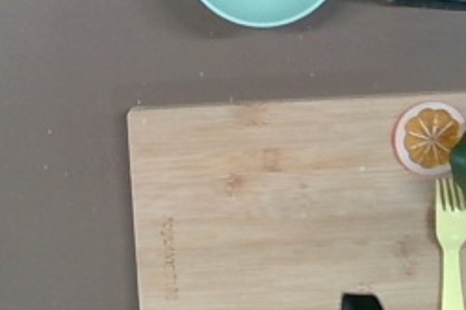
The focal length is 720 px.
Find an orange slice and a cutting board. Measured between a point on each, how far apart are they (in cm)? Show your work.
Orange slice: pixel (431, 129), depth ≈ 54.8 cm
Cutting board: pixel (275, 208), depth ≈ 56.2 cm
Difference in the image plane ≈ 13.4 cm
Depth difference = 56.2 - 54.8 = 1.4 cm
Distance = sqrt(difference in the image plane^2 + depth difference^2) = sqrt(13.4^2 + 1.4^2) = 13.5 cm
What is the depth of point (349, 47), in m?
0.563
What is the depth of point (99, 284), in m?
0.587
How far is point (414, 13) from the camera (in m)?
0.559
